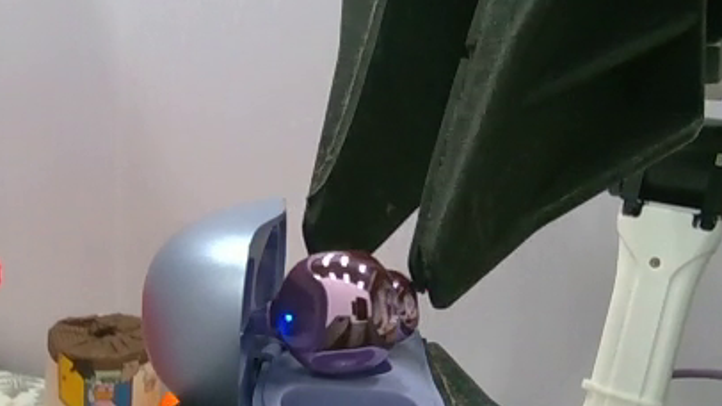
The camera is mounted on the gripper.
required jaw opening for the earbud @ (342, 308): 2.0cm.
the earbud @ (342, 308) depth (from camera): 10.4cm.
